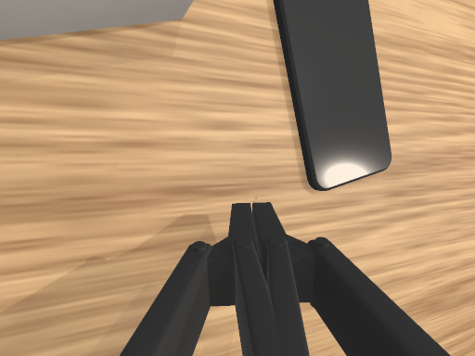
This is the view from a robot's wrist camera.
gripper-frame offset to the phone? 0.06 metres to the right / 0.05 metres up / 0.07 metres forward
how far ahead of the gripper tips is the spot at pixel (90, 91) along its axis roughly 0.02 metres
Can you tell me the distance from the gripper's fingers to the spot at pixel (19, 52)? roughly 0.12 metres
